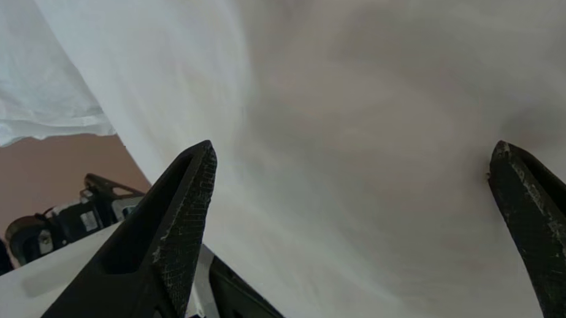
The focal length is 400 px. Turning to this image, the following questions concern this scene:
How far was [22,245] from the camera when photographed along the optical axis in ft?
2.52

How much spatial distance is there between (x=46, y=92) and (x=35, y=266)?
26.3 cm

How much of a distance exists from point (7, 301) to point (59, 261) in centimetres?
8.1

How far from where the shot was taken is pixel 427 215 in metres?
0.13

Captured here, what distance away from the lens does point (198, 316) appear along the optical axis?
612 millimetres

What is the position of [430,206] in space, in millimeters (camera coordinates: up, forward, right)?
(-16, 131, 51)

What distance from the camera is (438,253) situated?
5.36 inches

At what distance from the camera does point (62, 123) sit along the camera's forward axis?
0.54 m

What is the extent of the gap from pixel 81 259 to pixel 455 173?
1.906 ft

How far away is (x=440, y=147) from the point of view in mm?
124

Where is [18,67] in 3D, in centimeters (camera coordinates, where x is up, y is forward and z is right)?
(9.4, 43.7, -26.9)

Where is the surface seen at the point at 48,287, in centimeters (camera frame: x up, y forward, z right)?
(-16.4, 52.9, -29.6)

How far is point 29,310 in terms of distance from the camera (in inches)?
19.34

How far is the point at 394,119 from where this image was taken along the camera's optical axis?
125 millimetres

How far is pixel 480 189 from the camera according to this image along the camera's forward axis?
0.13 metres

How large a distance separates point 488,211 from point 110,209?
76.6 cm
